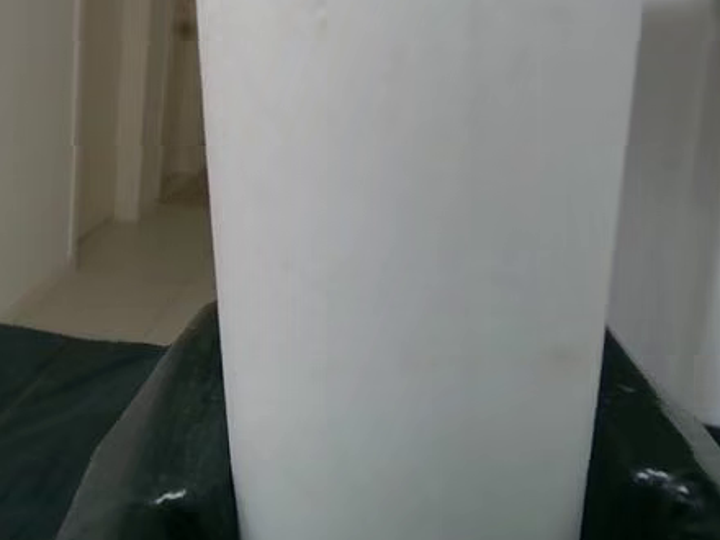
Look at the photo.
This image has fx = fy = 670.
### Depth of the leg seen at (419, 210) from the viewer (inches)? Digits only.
2.1

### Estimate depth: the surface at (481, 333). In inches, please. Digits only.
2.2

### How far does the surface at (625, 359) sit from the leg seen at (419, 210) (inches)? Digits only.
1.4

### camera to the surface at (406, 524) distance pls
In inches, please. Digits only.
2.3

